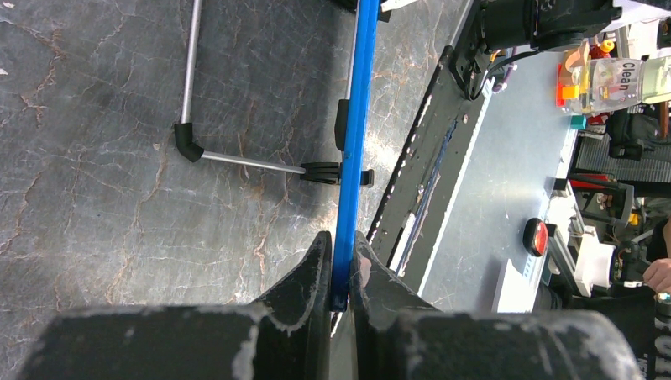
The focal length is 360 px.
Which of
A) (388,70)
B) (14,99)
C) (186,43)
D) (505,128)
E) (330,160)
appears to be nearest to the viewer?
(14,99)

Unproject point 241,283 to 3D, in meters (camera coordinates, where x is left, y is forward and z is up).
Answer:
(0.070, 0.273, -0.070)

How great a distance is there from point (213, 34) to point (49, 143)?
116 millimetres

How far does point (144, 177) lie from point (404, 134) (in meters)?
0.264

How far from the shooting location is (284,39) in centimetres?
28.0

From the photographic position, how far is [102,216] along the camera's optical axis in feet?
0.680

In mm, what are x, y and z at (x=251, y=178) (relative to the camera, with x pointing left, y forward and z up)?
(62, 271, 8)

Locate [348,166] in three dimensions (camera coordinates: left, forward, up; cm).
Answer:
(-0.4, 11.0, 0.7)

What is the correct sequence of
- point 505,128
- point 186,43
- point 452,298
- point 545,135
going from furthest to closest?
point 545,135
point 505,128
point 452,298
point 186,43

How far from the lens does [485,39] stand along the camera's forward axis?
0.471 m

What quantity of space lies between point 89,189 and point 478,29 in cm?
46.4

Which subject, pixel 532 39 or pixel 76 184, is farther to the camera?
pixel 532 39

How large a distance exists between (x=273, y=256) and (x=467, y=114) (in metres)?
0.338

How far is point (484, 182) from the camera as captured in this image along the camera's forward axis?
544 millimetres

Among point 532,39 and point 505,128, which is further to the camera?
point 505,128

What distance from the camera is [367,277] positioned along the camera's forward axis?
3.77 inches

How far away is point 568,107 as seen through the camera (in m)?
0.808

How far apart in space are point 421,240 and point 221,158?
0.272 metres

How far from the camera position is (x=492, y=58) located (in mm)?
506

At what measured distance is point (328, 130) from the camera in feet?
1.047

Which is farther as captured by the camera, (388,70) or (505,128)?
(505,128)

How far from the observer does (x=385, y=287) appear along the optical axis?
89 mm

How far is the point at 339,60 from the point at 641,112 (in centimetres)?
433.2
